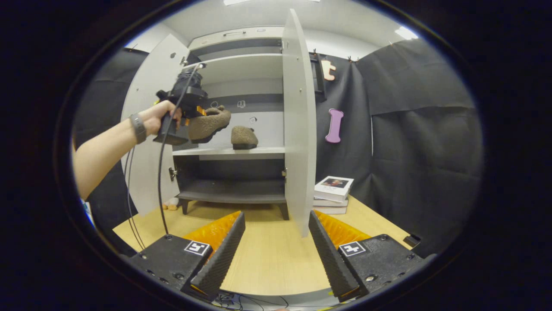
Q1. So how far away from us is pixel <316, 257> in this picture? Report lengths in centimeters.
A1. 28.8cm.

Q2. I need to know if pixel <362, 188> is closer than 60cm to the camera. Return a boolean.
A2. False

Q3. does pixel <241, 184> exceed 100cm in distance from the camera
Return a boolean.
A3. False

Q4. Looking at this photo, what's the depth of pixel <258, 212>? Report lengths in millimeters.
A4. 563mm.

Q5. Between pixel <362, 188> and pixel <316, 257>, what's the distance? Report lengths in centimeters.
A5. 94.9cm.

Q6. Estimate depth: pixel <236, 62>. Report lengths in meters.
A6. 0.445m.

